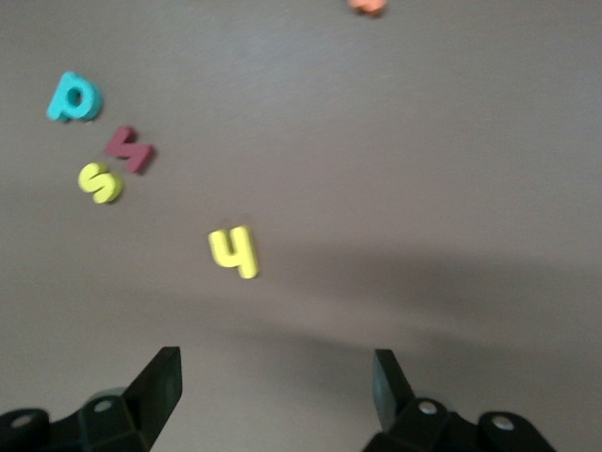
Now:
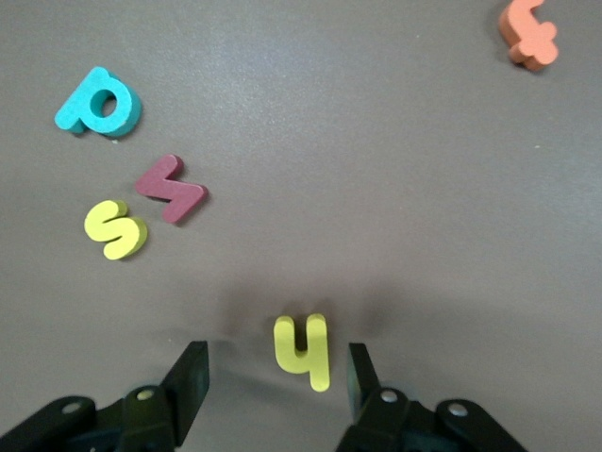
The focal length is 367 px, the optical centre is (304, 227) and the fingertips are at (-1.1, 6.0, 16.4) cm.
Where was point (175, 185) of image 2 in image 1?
[131, 146]
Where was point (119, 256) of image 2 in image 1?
[104, 200]
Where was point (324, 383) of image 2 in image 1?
[251, 272]
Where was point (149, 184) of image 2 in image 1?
[113, 148]
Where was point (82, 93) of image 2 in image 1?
[60, 92]
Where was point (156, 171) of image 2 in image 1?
[116, 138]
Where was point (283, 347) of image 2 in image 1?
[218, 249]
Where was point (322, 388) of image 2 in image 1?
[250, 276]
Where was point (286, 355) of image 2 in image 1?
[221, 255]
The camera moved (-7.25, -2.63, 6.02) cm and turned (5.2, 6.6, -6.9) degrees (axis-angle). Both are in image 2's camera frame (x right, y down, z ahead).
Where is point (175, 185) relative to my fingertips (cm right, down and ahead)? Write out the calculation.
Match in image 1: (131, 146)
Lens distortion: small
Without the rotation = (131, 146) rotated by (-5.2, -6.6, 6.9) degrees = (90, 153)
Shift in x = 90 - 175 = -85 px
Pixels from centre = 90 - 304 = -214 px
Depth = (focal length * move right - pixels from centre * move ahead) / shift = (367 * (-7.25) - (-214) * 6.02) / (-85) = (-2660.75 - (-1288.28)) / (-85) = -1372.47 / (-85) = 16.1 cm
Right of the camera = (x - centre x) * depth / focal length = (175 - 304) * 16.1 / 367 = -5.7 cm
Down from the camera = (y - centre y) * depth / focal length = (185 - 227) * 16.1 / 367 = -1.8 cm
From the fingertips = (right, down, depth) - fingertips = (-5.7, -1.8, 16.1) - (-1.1, 6.0, 16.4) = (-4.6, -7.8, -0.3) cm
Would closing now pinch that exact spot? no
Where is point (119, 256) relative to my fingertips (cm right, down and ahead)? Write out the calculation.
Match in image 1: (104, 200)
Lens distortion: small
Without the rotation = (104, 200) rotated by (-5.2, -6.6, 6.9) degrees = (50, 204)
Shift in x = 50 - 119 = -69 px
Pixels from centre = 50 - 304 = -254 px
Depth = (focal length * move right - pixels from centre * move ahead) / shift = (367 * (-7.25) - (-254) * 6.02) / (-69) = (-2660.75 - (-1529.08)) / (-69) = -1131.67 / (-69) = 16.4 cm
Right of the camera = (x - centre x) * depth / focal length = (119 - 304) * 16.4 / 367 = -8.3 cm
Down from the camera = (y - centre y) * depth / focal length = (256 - 227) * 16.4 / 367 = 1.3 cm
From the fingertips = (right, down, depth) - fingertips = (-8.3, 1.3, 16.4) - (-1.1, 6.0, 16.4) = (-7.2, -4.7, 0.0) cm
Would closing now pinch that exact spot? no
